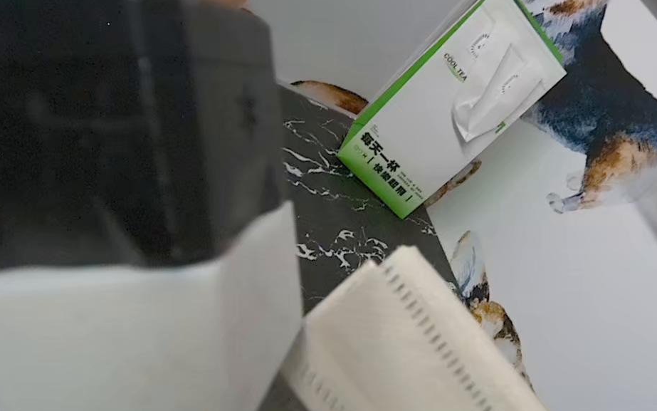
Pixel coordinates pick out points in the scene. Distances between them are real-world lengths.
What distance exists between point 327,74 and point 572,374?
0.524 metres

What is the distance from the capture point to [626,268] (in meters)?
0.498

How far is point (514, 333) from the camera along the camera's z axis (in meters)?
0.591

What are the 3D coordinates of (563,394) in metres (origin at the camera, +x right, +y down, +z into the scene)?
(0.285, 0.216, 0.529)

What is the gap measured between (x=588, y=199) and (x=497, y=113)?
15.9 centimetres

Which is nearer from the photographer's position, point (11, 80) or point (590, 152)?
point (11, 80)

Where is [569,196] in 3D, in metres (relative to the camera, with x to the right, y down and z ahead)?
(0.310, -0.011, 0.566)

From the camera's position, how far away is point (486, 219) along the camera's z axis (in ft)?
2.144

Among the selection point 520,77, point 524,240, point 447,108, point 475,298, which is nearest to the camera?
point 520,77

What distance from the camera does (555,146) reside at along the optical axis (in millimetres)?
592

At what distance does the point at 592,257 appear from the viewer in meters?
0.531

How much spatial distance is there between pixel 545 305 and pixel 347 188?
11.34 inches

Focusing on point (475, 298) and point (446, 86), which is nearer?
point (446, 86)

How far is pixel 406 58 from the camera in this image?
0.761 metres

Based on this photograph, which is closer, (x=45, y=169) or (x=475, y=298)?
(x=45, y=169)

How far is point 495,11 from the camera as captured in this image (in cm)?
50.1

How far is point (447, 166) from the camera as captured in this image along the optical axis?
1.898ft

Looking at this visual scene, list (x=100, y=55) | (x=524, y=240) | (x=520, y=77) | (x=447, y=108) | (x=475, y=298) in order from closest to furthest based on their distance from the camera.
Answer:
(x=100, y=55) < (x=520, y=77) < (x=447, y=108) < (x=524, y=240) < (x=475, y=298)

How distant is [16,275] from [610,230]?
59.2 cm

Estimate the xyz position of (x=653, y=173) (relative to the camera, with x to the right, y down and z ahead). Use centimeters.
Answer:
(37.8, -3.6, 49.4)

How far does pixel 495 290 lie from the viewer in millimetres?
622

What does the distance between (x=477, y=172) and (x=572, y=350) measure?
26.9cm

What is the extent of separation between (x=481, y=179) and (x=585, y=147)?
15.5cm
